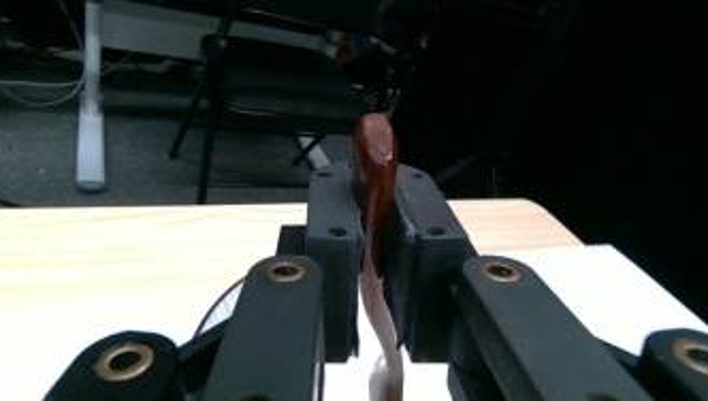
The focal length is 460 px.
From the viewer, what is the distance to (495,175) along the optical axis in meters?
1.39

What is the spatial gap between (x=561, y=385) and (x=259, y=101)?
3.316 ft

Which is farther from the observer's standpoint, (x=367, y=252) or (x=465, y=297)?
(x=367, y=252)

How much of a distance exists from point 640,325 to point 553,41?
2.898ft

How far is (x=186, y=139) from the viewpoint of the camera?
149.9 cm

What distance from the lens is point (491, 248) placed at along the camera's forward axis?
1.448 feet

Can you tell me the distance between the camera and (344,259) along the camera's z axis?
0.270 feet

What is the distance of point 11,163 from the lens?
1.17 meters

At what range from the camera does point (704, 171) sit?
925mm

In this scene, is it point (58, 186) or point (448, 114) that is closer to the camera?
point (58, 186)

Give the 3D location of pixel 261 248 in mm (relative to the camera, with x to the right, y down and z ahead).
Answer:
(-68, 35, 338)

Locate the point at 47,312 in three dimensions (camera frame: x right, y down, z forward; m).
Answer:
(-0.151, 0.055, 0.221)

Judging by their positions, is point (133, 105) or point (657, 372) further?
point (133, 105)

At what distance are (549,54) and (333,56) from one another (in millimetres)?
721

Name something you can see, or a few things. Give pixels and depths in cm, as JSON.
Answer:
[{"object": "spoon", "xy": [378, 246], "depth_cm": 9.7}]

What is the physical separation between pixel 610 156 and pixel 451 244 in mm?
1167

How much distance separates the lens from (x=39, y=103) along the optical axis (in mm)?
1402

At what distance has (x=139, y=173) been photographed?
128.8cm
